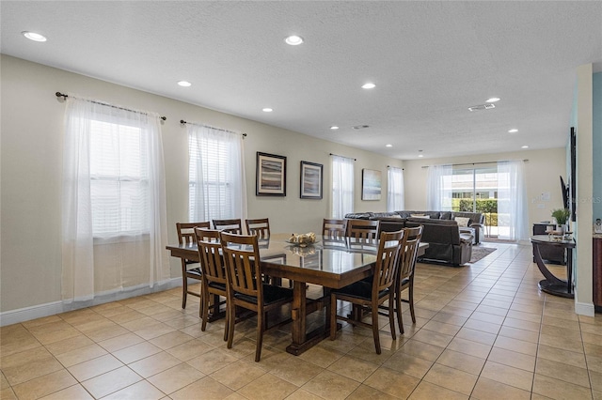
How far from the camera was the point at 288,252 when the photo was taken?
2871 millimetres

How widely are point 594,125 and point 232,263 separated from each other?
415cm

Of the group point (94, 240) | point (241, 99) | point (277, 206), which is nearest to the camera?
point (94, 240)

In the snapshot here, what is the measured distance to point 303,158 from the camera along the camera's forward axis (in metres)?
6.46

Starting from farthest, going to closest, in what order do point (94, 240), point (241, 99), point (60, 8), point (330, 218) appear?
point (330, 218)
point (241, 99)
point (94, 240)
point (60, 8)

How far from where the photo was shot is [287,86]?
3828 mm

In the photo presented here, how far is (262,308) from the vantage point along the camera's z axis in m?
2.34

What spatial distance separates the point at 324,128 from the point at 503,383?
4731 mm

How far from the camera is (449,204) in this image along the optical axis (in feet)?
32.3

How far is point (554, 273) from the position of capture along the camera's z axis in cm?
513

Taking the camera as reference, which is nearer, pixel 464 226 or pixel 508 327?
pixel 508 327

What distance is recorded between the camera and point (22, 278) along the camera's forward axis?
10.3 feet

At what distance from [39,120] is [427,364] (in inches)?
163

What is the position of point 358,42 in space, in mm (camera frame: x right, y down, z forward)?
(491, -1338, 2734)

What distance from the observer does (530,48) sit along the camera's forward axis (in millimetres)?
2820

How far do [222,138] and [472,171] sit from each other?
7.76m

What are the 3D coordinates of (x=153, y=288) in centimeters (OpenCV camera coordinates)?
(-188, 114, 412)

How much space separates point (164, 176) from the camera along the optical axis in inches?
164

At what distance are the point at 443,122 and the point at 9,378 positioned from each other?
19.9 feet

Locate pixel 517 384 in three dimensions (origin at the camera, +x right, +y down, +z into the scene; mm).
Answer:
(1382, 1178, 2053)

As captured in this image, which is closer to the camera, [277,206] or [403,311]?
[403,311]

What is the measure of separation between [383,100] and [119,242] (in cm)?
377

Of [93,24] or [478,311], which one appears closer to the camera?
[93,24]
